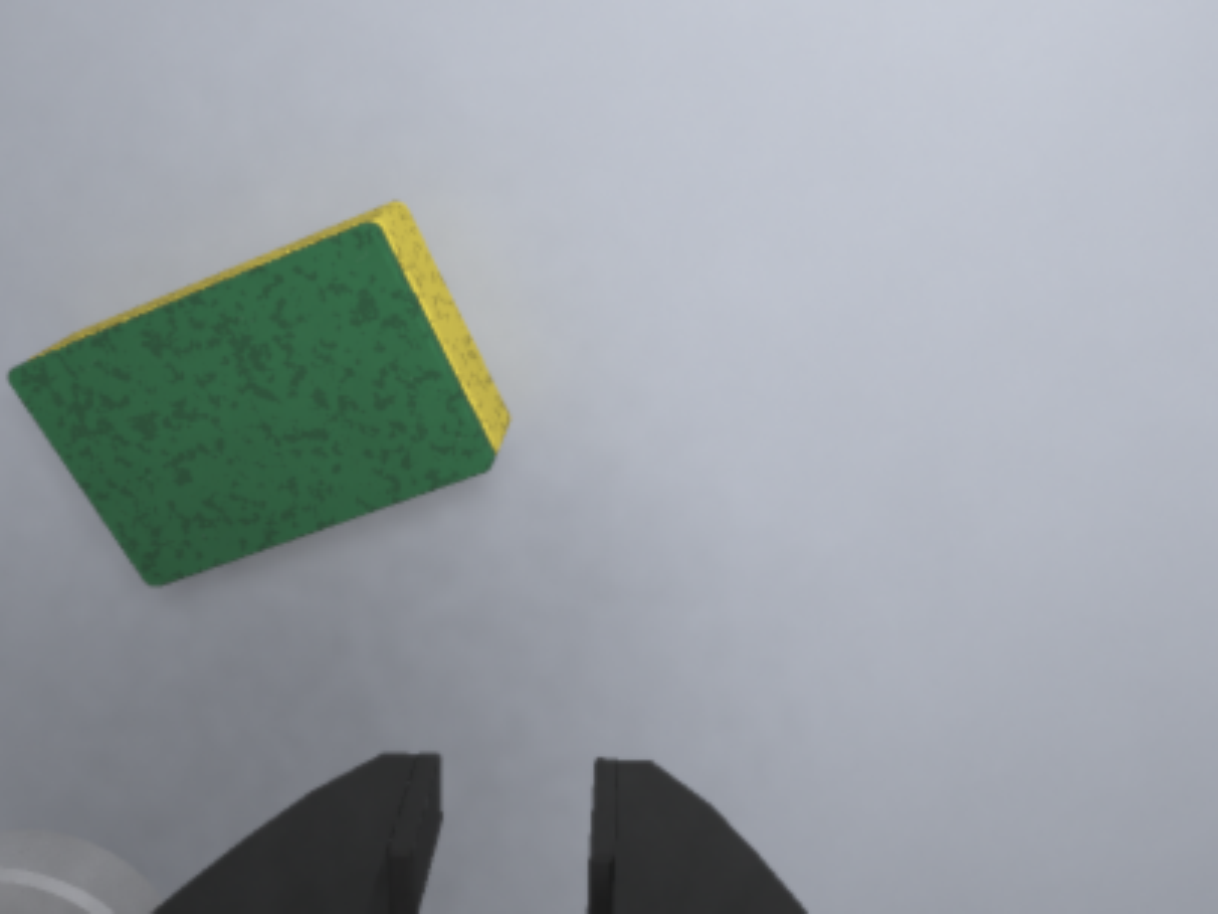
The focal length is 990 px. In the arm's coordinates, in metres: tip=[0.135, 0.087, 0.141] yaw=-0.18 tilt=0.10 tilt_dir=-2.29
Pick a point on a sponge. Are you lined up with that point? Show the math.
Sponge: at (269, 399)
Spot straight below the gripper: (627, 287)
Error right in the picture ~ -0.092 m
Error up in the picture ~ -0.026 m
Picture right, in the arm's axes = (cos(yaw), sin(yaw)) = (cos(-0.18), sin(-0.18)) = (0.984, -0.179)
Picture up, in the arm's axes = (-sin(yaw), cos(yaw)) = (0.179, 0.984)
Move = error right * picture right + error up * picture up = -0.092 * (0.984, -0.179) + (-0.026) * (0.179, 0.984) = (-0.095, -0.009) m
New position = tip + move = (0.135, 0.087) + (-0.095, -0.009) = (0.040, 0.078) m
Length of the move = sqrt((-0.095)**2 + (-0.009)**2) = 0.095 m
Lined up (within 0.02 m)? 0.095 >= 0.02, so no
